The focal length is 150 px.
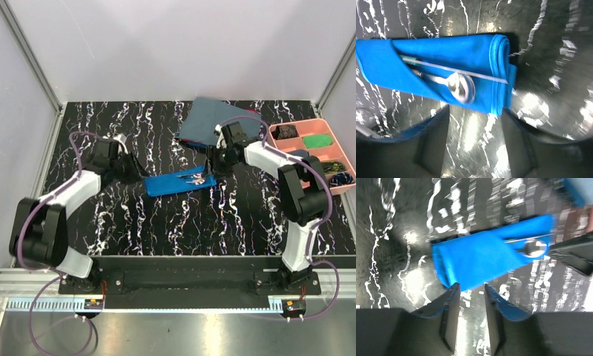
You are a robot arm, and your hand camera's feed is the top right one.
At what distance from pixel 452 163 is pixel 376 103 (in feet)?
0.732

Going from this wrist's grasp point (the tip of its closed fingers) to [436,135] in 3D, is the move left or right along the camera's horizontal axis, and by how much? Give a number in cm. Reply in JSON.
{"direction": "left", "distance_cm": 2.6}

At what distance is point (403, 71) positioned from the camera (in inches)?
8.01

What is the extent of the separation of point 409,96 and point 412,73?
82 millimetres

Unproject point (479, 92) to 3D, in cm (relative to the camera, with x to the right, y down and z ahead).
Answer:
(0.4, 0.2, 16.7)

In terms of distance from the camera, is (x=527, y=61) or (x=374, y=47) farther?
(x=374, y=47)

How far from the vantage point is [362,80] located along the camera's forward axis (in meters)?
0.319

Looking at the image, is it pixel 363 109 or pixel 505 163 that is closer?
pixel 505 163

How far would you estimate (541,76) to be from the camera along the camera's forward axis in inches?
5.75

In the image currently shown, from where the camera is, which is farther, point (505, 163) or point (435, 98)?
point (505, 163)

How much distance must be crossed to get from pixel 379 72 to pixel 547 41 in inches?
9.52

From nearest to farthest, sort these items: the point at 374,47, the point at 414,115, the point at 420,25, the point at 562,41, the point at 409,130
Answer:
the point at 409,130
the point at 562,41
the point at 420,25
the point at 374,47
the point at 414,115

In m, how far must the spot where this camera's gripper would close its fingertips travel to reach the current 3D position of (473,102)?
0.028

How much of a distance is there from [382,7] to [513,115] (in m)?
0.228

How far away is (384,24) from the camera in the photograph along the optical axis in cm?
21.5

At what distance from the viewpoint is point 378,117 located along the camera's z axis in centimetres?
36.6

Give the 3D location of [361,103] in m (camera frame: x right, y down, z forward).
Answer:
(-0.301, 0.033, 0.376)

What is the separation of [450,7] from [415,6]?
5.1 cm

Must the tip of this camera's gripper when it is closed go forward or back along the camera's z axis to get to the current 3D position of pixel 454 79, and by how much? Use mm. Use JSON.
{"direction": "forward", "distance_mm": 20}

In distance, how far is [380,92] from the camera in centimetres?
30.7

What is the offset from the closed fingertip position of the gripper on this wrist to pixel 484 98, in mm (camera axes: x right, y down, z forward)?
(12, -10, 16)

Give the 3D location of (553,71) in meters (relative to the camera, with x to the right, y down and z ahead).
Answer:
(0.075, -0.018, 0.140)

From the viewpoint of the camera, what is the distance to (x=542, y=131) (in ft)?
0.275

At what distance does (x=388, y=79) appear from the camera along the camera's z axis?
23.1 cm

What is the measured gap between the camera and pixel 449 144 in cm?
27.4

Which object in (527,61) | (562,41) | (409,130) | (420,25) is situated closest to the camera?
(409,130)

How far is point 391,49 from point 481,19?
13.2cm
